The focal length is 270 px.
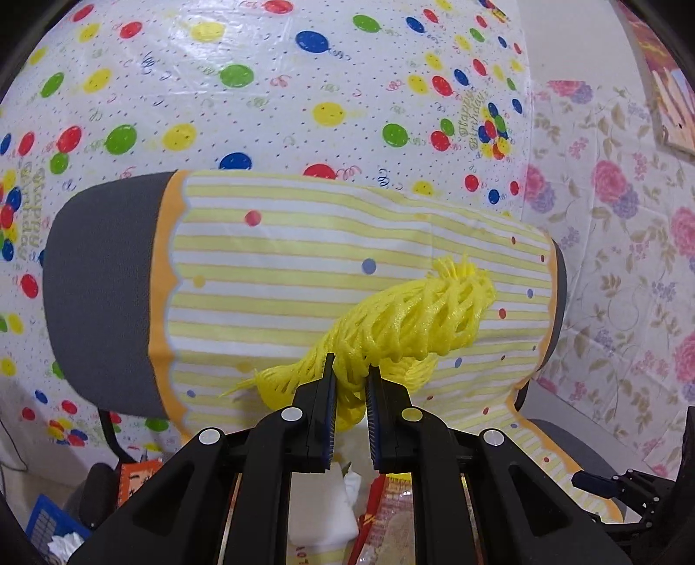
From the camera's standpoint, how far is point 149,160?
0.243 m

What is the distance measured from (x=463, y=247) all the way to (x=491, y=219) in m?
0.087

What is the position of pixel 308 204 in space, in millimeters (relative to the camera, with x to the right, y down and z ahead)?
(-39, -86, 239)

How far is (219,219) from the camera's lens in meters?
0.219

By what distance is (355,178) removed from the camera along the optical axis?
387mm

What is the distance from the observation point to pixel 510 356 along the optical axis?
36.1cm

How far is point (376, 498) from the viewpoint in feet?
0.724

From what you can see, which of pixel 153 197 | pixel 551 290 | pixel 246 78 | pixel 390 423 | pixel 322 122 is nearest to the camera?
pixel 390 423

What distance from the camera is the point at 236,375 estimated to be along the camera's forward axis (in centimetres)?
23.0

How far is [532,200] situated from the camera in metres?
0.581

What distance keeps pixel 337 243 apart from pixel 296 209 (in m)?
0.050

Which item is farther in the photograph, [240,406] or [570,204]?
[570,204]

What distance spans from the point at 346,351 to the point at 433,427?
0.050 meters

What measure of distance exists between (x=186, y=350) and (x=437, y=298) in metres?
0.222

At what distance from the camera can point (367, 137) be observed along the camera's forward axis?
0.367m

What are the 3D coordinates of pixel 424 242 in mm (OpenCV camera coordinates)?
(81, -58, 280)

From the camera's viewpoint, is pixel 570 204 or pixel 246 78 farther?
pixel 570 204

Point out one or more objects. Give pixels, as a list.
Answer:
- yellow foam fruit net [413, 324]
- orange box [135, 483]
